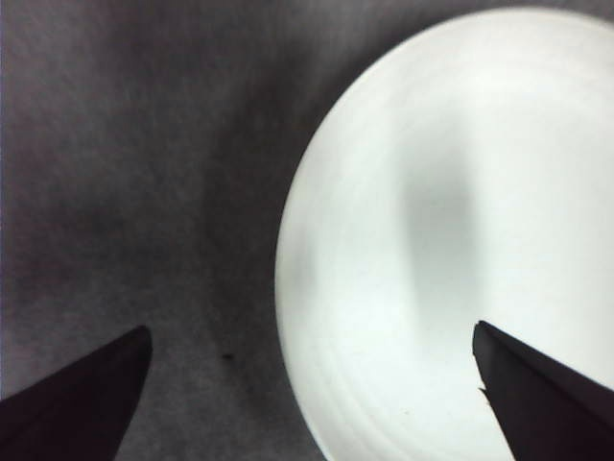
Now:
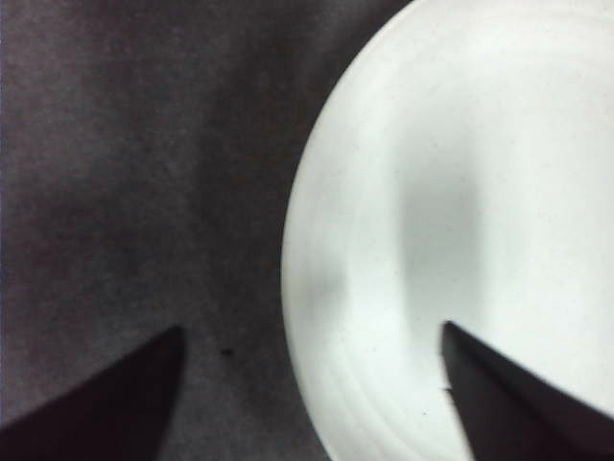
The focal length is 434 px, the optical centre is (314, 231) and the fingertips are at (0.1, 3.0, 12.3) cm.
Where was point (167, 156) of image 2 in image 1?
[176, 185]
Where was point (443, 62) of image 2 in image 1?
[430, 96]
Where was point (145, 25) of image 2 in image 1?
[159, 77]
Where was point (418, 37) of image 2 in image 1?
[406, 76]
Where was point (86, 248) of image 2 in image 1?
[103, 264]
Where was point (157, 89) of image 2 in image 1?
[169, 129]
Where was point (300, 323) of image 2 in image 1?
[292, 324]
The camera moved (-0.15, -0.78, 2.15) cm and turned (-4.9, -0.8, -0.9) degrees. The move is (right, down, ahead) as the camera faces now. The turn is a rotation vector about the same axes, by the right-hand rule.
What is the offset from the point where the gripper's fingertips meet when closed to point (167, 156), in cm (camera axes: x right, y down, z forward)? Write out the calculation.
Match in image 1: (176, 185)
Lens distortion: small
Without the rotation = (176, 185) rotated by (4.9, 0.8, 0.9) degrees = (182, 145)
Shift in x = 182 - 167 = 15 px
Pixels from centre = 182 - 314 = -132 px
Depth = (focal length × move right - pixels from centre × move ahead) / shift = (434 × (-0.15) - (-132) × 2.15) / 15 = (-65.1 - (-283.8)) / 15 = 218.7 / 15 = 14.6 cm
Right of the camera = (x - centre x) × depth / focal length = (167 - 314) × 14.6 / 434 = -4.9 cm
Down from the camera = (y - centre y) × depth / focal length = (156 - 231) × 14.6 / 434 = -2.5 cm
Offset = (right, down, depth) - fingertips = (-4.9, -2.5, 14.6) - (0.1, 3.0, 12.3) = (-5.0, -5.5, 2.3) cm
Between the fingers? no
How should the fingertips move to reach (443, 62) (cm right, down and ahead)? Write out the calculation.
Match in image 1: (430, 96)
Lens distortion: small
Without the rotation = (430, 96) rotated by (4.9, 0.8, 0.9) degrees = (443, 55)
Shift in y = 55 - 62 = -7 px, too small to triangulate
Estimated depth ≈ 14.7 cm
Right of the camera = (x - centre x) × depth / focal length = (443 - 314) × 14.7 / 434 = 4.4 cm
Down from the camera = (y - centre y) × depth / focal length = (62 - 231) × 14.7 / 434 = -5.7 cm
Offset = (right, down, depth) - fingertips = (4.4, -5.7, 14.7) - (0.1, 3.0, 12.3) = (4.3, -8.7, 2.4) cm
Between the fingers? no
